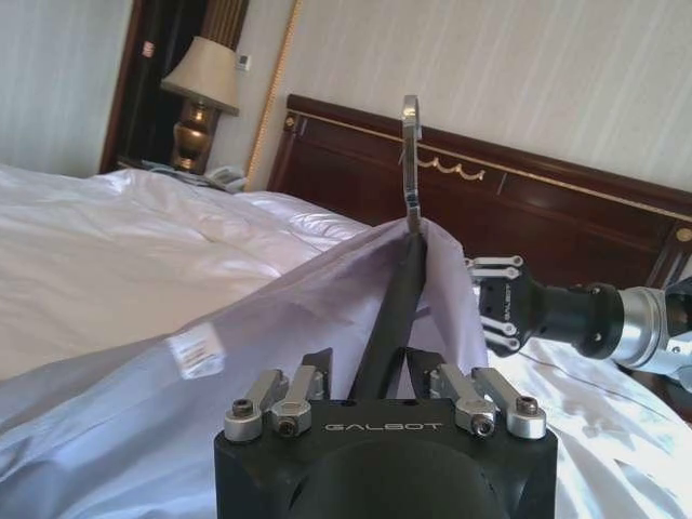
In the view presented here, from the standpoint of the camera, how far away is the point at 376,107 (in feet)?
6.984

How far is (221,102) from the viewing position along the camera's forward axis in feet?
7.696

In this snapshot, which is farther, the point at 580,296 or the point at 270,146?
the point at 270,146

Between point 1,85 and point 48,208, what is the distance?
8.493ft

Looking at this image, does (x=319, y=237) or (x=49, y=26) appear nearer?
(x=319, y=237)

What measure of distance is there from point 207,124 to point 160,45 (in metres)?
1.293

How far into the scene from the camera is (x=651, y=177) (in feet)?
5.143

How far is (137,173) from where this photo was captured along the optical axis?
60.51 inches

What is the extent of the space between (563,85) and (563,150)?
26.3 centimetres

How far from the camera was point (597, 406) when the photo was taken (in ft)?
2.432

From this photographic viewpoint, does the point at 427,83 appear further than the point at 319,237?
Yes

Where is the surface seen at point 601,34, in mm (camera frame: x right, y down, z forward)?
(986, -900, 1644)

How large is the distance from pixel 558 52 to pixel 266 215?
1.353 meters

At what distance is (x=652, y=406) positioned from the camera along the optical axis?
0.796 m

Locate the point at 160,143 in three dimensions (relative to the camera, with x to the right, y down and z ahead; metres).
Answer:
(-1.535, -0.996, 3.461)

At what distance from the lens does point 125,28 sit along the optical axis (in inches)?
123.83

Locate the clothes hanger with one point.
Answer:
(391,308)

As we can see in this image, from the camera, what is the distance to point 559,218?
1680 millimetres
